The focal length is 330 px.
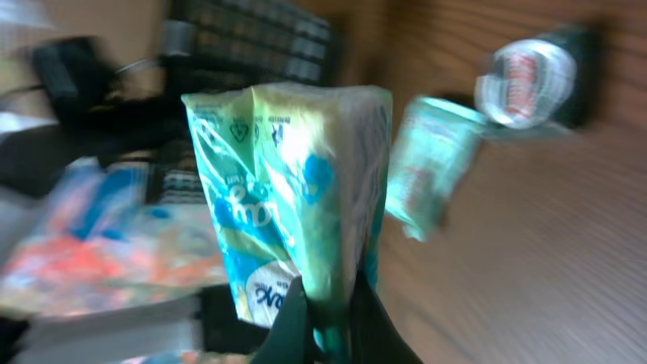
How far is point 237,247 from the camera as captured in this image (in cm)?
11.1

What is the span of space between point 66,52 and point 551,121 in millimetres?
418

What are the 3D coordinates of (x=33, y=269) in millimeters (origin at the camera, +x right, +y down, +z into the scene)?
(-897, 278, 1016)

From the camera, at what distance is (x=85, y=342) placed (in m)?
0.396

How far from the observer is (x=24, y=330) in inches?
15.53

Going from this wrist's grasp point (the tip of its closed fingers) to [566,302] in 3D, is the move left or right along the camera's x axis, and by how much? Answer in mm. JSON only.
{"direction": "right", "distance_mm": 145}

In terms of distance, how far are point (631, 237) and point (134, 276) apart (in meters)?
1.234

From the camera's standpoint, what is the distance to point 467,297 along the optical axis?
25.6 cm

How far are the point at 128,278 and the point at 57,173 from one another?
0.901 m

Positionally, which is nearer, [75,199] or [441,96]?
[441,96]

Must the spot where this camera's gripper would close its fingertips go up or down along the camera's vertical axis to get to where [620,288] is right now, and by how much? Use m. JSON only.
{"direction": "down", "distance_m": 0.022}

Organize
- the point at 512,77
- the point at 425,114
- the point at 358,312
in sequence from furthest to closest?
the point at 425,114 > the point at 512,77 > the point at 358,312

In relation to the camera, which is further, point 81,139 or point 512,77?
point 81,139

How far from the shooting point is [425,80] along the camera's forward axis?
1.119ft

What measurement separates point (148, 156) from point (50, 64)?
0.403ft

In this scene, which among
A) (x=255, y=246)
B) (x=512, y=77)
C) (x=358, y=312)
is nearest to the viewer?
(x=358, y=312)

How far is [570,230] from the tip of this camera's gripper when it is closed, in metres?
0.181

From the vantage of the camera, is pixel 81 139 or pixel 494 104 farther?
pixel 81 139

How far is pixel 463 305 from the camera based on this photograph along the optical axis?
0.845 ft

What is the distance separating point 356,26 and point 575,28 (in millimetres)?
373

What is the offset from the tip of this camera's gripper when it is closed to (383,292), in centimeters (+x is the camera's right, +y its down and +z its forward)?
(6.9, 8.7, 26.1)

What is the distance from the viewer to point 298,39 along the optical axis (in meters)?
0.510

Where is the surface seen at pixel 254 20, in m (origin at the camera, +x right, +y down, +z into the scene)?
(-0.098, -0.235, 0.480)

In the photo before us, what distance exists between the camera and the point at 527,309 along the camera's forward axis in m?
0.212

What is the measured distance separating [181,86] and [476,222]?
328 millimetres

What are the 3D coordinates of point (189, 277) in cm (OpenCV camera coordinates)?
(-45.0, 33.3, 112.2)

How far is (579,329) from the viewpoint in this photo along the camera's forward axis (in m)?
0.183
